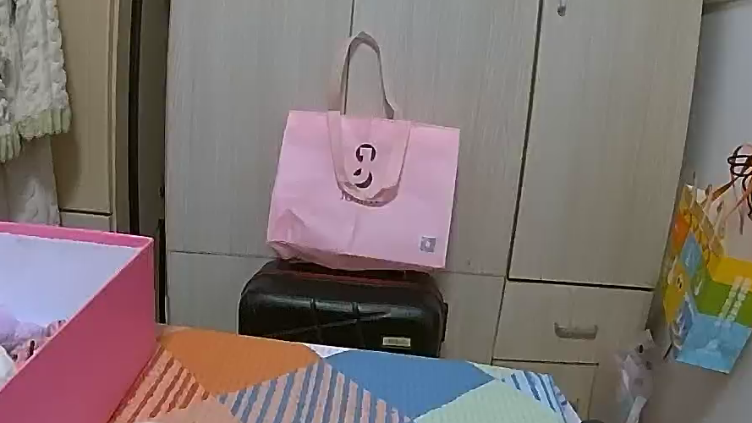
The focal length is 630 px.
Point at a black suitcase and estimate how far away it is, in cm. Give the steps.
Pixel: (294, 300)
Opposite edges: (242, 294), (446, 316)
Size in the image = √((446 − 242)² + (316 − 294)²) = 205 px
Physical size ≈ 35.2 cm
Distance from the camera = focal length × physical size / size in the image = 630 × 35.2 / 205 = 108.2 cm
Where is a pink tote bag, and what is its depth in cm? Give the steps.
Pixel: (365, 190)
Opposite edges: (282, 141), (456, 165)
Size in the image = √((456 − 282)² + (165 − 141)²) = 176 px
Physical size ≈ 30.9 cm
Distance from the camera = focal length × physical size / size in the image = 630 × 30.9 / 176 = 110.6 cm
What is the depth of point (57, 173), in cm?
131.5
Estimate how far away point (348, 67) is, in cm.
112.0
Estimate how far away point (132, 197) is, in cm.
139.1
